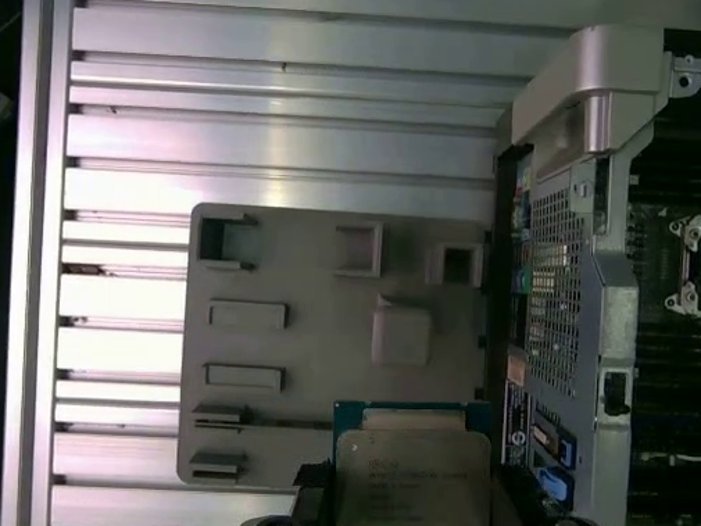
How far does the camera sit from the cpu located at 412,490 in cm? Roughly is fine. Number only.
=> 14
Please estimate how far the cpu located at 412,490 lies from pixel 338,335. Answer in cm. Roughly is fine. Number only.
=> 26
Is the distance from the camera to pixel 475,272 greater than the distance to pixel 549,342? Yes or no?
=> Yes
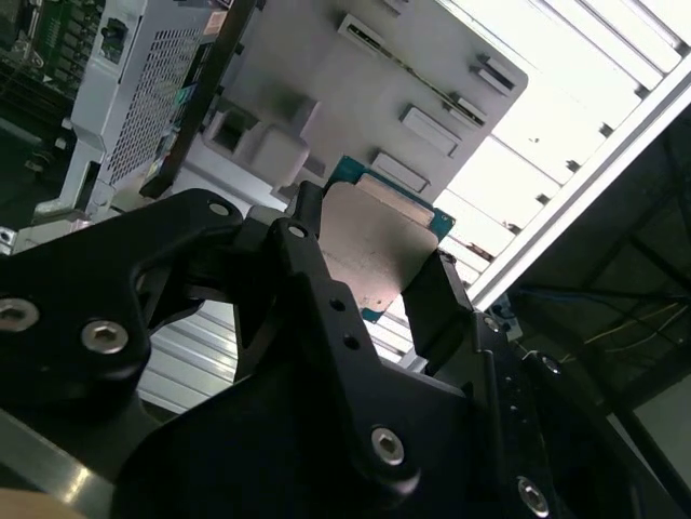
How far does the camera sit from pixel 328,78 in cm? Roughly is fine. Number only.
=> 36
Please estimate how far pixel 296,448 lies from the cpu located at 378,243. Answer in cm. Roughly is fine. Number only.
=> 9
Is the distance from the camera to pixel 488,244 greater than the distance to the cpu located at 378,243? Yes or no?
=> Yes
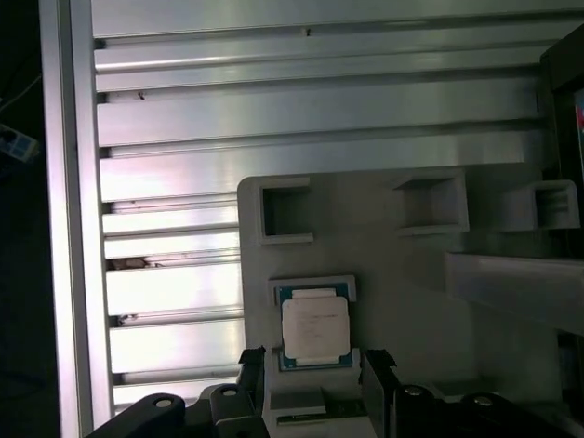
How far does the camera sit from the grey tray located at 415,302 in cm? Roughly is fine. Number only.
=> 25
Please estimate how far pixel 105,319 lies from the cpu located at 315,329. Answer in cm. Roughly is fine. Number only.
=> 15
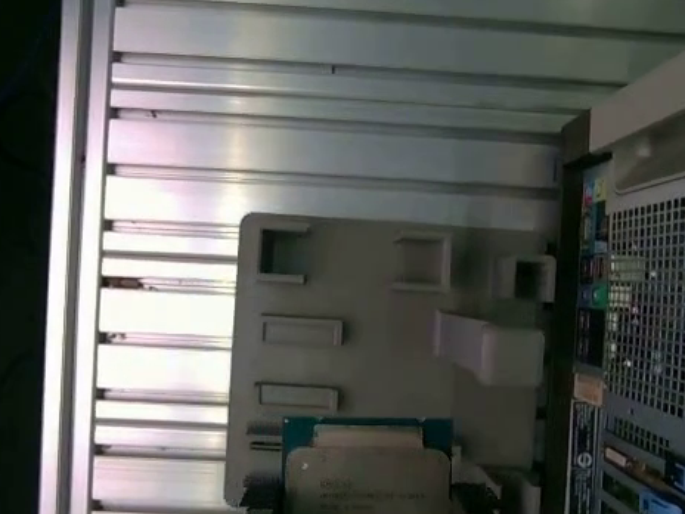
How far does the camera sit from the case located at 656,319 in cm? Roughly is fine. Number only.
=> 32
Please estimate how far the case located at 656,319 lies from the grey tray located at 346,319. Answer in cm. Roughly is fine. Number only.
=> 19
